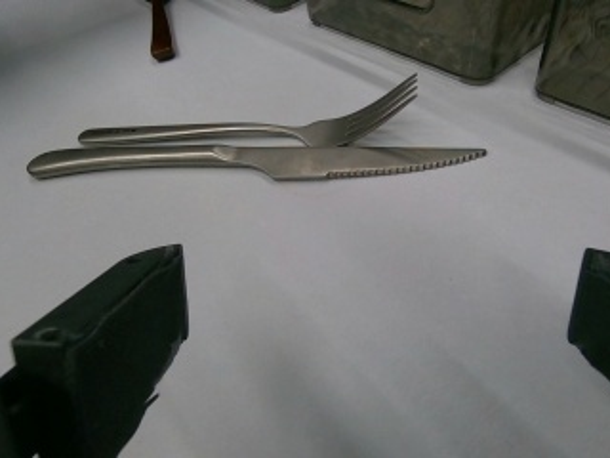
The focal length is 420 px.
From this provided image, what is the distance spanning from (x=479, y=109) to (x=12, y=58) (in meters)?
0.360

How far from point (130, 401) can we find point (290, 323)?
7.7cm

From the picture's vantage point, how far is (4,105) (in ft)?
0.961

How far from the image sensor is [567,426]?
107mm

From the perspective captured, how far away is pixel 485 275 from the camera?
0.141 m

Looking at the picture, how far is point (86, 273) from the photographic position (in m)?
0.178

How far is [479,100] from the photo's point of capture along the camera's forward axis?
0.205 m

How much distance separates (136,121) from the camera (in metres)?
0.250

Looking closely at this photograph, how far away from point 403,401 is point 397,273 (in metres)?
0.045

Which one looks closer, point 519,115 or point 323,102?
point 519,115

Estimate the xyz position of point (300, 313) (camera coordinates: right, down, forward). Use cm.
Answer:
(-0.1, 3.0, 14.6)

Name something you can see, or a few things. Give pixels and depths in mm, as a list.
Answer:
- knife [256, 163]: 199 mm
- fork [256, 130]: 216 mm

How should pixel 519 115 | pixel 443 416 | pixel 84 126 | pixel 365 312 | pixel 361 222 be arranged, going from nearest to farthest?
pixel 443 416, pixel 365 312, pixel 361 222, pixel 519 115, pixel 84 126

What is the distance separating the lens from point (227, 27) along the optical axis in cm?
31.6

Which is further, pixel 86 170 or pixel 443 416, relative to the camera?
pixel 86 170

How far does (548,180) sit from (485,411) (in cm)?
10.0

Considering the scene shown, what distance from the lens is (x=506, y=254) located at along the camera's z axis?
0.476 feet

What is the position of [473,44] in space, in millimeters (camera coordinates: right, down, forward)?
(84, -91, 198)
